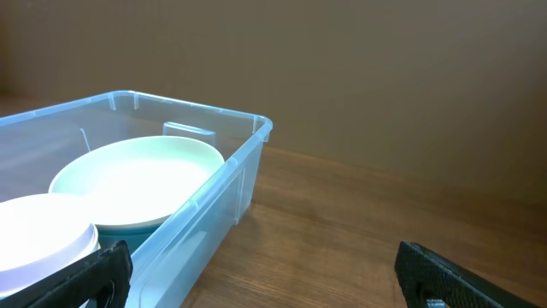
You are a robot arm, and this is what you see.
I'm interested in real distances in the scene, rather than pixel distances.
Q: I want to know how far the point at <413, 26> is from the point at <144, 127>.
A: Looks like 0.496 metres.
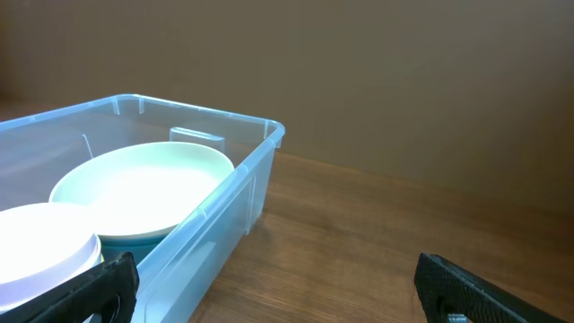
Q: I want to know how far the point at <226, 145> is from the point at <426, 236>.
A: Looks like 0.331 metres.
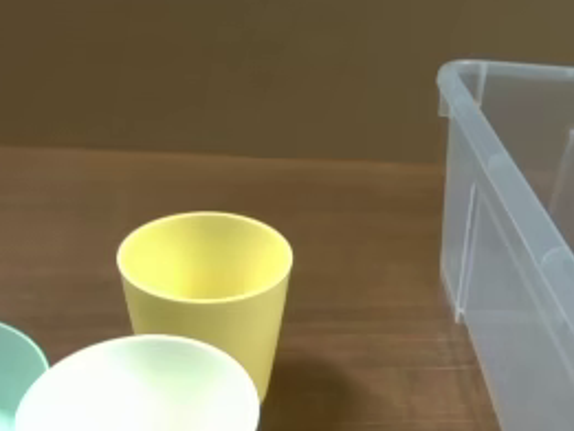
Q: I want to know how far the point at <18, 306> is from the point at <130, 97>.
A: Looks like 0.234 metres.
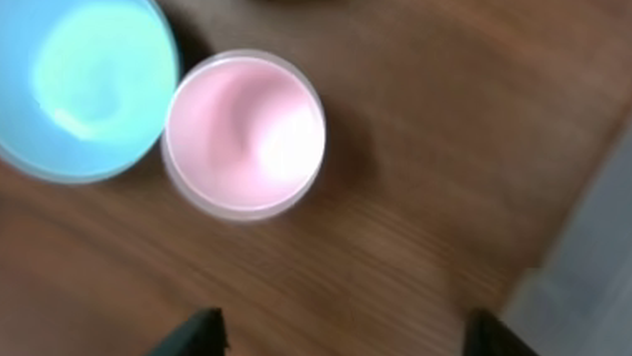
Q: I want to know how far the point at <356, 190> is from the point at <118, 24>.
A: Looks like 0.178 metres.
